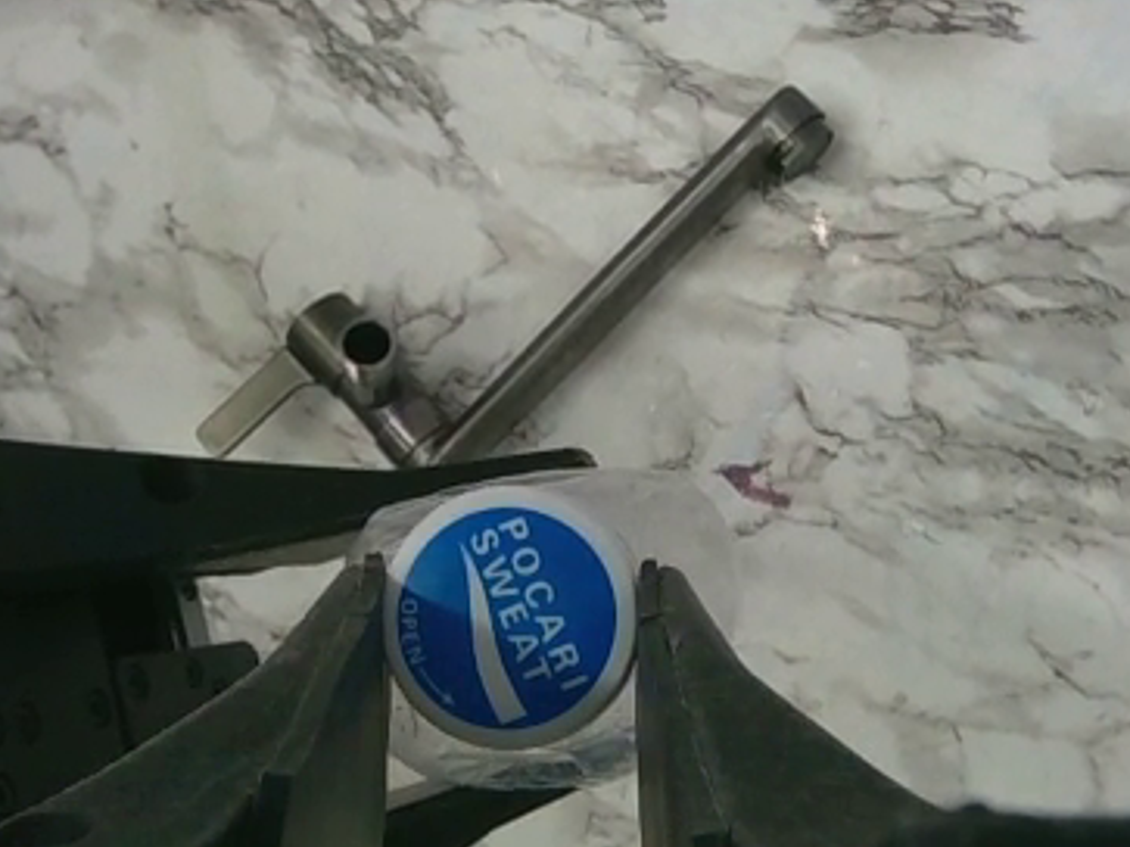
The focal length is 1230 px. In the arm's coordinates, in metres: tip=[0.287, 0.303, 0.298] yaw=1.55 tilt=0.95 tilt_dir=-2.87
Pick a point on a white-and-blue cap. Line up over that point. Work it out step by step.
White-and-blue cap: at (508, 608)
Going straight down, the gripper lands at: (525, 595)
Offset right in the image: about 0.003 m
Offset up in the image: about 0.000 m
Image right, in the arm's axes = (cos(yaw), sin(yaw)) = (cos(1.55), sin(1.55)) = (0.021, 1.000)
Image up, in the arm's axes = (-sin(yaw), cos(yaw)) = (-1.000, 0.021)
Move = offset right * image right + offset up * image up = 0.003 * (0.021, 1.000) + 0.000 * (-1.000, 0.021) = (0.000, 0.003) m
New position = tip + move = (0.287, 0.303) + (0.000, 0.003) = (0.287, 0.306) m
Distance to move = sqrt(0.000^2 + 0.003^2) = 0.003 m
Already lined up (within 0.02 m)? 0.003 < 0.02, so yes
